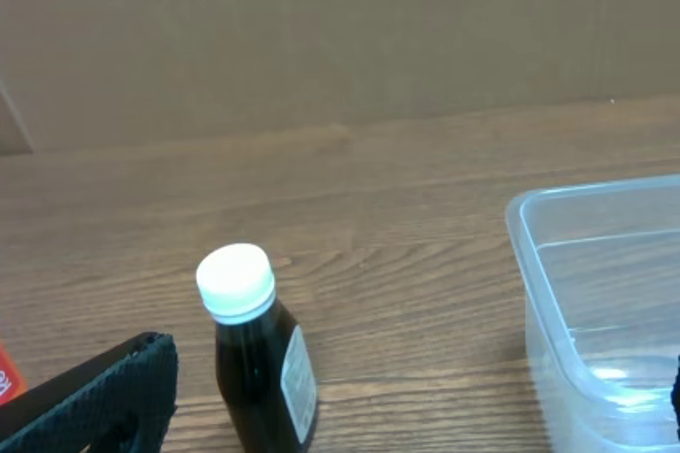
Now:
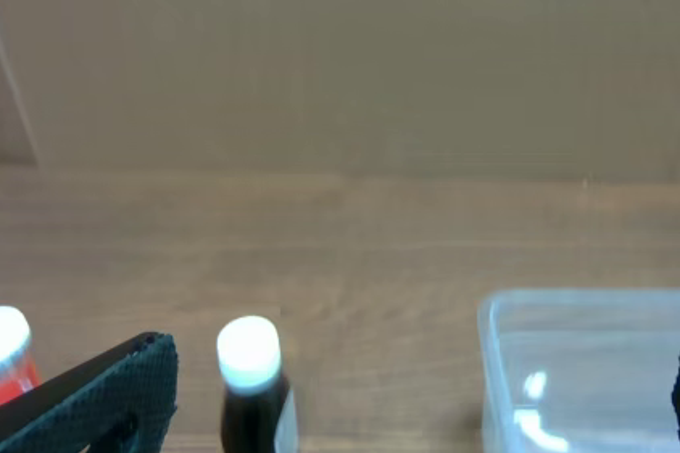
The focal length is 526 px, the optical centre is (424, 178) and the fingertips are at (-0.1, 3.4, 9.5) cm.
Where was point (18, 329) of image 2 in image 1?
out of view
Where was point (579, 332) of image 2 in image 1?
[628, 228]
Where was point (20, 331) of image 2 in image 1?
out of view
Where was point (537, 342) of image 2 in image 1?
[580, 245]
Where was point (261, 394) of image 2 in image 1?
[255, 327]
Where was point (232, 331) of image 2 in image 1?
[215, 260]
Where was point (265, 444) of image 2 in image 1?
[270, 390]
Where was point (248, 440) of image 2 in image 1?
[247, 385]
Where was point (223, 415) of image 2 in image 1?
[215, 359]
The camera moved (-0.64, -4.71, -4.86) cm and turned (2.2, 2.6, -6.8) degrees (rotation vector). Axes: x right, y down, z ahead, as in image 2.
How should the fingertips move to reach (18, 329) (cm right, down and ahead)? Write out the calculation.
In image 1: out of view, so can't triangulate
Depth ≈ 23.1 cm
Right of the camera ≈ -18.1 cm
Down from the camera ≈ 6.7 cm
From the fingertips = (right, down, depth) - fingertips = (-18.1, 6.7, 23.1) - (-0.1, 3.4, 9.5) = (-18.0, 3.3, 13.6) cm
Between the fingers? no
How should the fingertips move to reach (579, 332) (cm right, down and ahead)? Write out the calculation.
In image 1: (628, 228)
Lens distortion: small
Corrected for the turn = (628, 228) rotated by (-2.2, -2.6, 6.8) degrees = (594, 270)
Shift in y = 270 - 332 = -62 px
Pixels from centre = 270 - 178 = 92 px
Depth = (focal length * move down - pixels from centre * move ahead) / shift = (526 * (-4.71) - 92 * (-4.86)) / (-62) = (-2477.46 - (-447.12)) / (-62) = -2030.34 / (-62) = 32.7 cm
Right of the camera = (x - centre x) * depth / focal length = (579 - 424) * 32.7 / 526 = 9.6 cm
Down from the camera = (y - centre y) * depth / focal length = (332 - 178) * 32.7 / 526 = 9.6 cm
From the fingertips = (right, down, depth) - fingertips = (9.6, 9.6, 32.7) - (-0.1, 3.4, 9.5) = (9.7, 6.2, 23.2) cm
Between the fingers? no
